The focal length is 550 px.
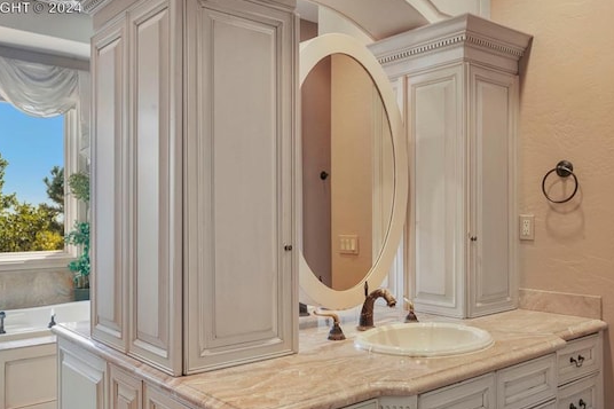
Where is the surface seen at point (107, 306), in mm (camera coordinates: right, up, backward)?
(-695, -355, -1908)

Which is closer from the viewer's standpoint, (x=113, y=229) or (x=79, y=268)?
(x=113, y=229)

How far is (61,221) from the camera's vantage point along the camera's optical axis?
4.69 m

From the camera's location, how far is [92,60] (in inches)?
80.8

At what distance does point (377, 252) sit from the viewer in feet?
8.01

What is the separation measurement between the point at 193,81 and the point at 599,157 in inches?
71.1

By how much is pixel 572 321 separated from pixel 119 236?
189cm

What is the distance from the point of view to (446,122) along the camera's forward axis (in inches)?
98.2

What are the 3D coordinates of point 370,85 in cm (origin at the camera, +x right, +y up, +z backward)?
(28, 52, -244)

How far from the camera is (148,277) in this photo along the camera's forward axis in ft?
5.48

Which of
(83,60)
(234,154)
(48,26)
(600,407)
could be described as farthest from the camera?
(83,60)

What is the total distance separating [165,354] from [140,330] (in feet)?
0.63

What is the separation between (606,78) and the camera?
2380 millimetres

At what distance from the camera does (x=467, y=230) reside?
95.7 inches

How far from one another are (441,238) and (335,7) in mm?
1151

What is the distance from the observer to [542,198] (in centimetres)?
258

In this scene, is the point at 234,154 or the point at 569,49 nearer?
the point at 234,154

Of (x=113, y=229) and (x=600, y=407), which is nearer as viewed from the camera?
(x=113, y=229)

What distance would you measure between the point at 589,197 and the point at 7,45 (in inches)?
161

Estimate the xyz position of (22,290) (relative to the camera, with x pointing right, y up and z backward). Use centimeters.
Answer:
(-224, -68, -433)

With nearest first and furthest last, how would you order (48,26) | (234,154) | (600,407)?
(234,154) < (600,407) < (48,26)

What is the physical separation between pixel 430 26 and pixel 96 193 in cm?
158

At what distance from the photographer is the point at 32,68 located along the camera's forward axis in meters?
4.34
